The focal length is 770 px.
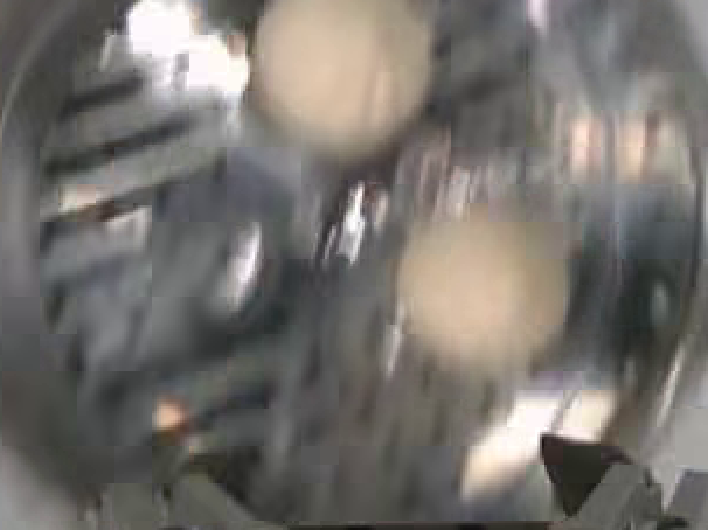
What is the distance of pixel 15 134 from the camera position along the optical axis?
12.08 inches

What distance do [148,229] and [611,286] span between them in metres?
0.199

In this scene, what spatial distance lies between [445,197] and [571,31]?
0.089 meters

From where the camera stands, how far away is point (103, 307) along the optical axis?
32.2 centimetres

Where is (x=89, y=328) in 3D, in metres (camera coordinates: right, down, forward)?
(-0.109, 0.026, 0.320)

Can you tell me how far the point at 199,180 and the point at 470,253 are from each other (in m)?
0.120

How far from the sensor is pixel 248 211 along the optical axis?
336 millimetres

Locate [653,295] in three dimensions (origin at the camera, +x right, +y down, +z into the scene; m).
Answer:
(0.123, 0.013, 0.312)

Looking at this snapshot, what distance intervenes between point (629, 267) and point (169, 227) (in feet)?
0.645

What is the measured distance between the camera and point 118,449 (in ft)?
1.037

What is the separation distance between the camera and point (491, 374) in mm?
333

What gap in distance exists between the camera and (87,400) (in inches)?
12.46

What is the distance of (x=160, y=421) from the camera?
32.1 cm

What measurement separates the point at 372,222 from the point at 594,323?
0.347 feet

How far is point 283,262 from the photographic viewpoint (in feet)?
1.105

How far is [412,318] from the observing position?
1.089ft

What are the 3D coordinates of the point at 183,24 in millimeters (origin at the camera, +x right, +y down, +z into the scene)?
(-73, -103, 337)

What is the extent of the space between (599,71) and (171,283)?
204 mm
